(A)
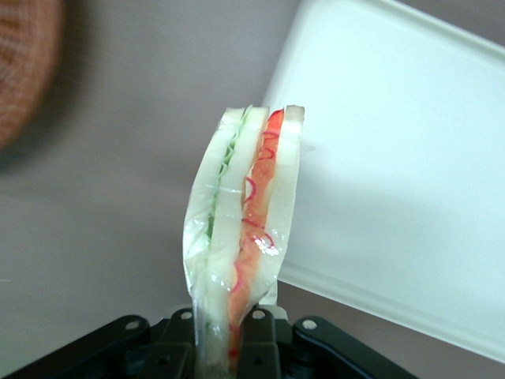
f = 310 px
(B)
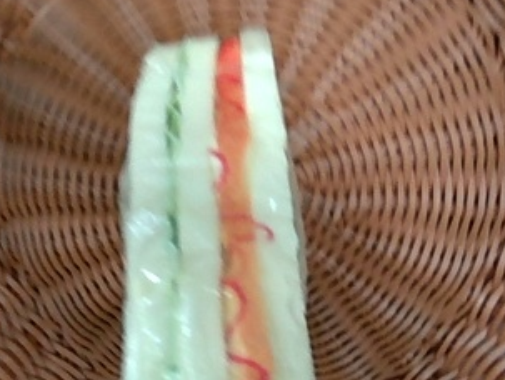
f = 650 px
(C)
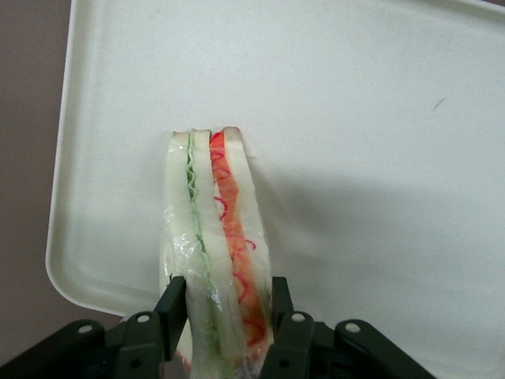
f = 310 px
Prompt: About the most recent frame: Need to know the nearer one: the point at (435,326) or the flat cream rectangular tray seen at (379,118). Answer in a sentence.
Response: In the depth comparison of the point at (435,326) and the flat cream rectangular tray seen at (379,118), the closer one is the flat cream rectangular tray seen at (379,118).

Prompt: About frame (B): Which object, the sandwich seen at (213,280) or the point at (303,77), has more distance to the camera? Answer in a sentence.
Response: Between the sandwich seen at (213,280) and the point at (303,77), the greater distance from the camera belongs to the point at (303,77).

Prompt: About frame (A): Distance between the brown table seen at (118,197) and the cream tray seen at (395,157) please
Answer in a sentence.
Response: Measured in 3D, the distance from the brown table seen at (118,197) to the cream tray seen at (395,157) is 271 mm.

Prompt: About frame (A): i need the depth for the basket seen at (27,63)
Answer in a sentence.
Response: From where the picture was taken, the basket seen at (27,63) is about 262 mm away.

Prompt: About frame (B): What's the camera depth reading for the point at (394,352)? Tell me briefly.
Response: The depth of the point at (394,352) is 280 mm.

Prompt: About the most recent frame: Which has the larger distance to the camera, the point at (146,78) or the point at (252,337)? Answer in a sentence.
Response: Comparing the point at (146,78) with the point at (252,337), the object at greater depth is the point at (146,78).

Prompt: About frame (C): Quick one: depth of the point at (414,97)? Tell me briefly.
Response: The point at (414,97) is at a depth of 201 mm.

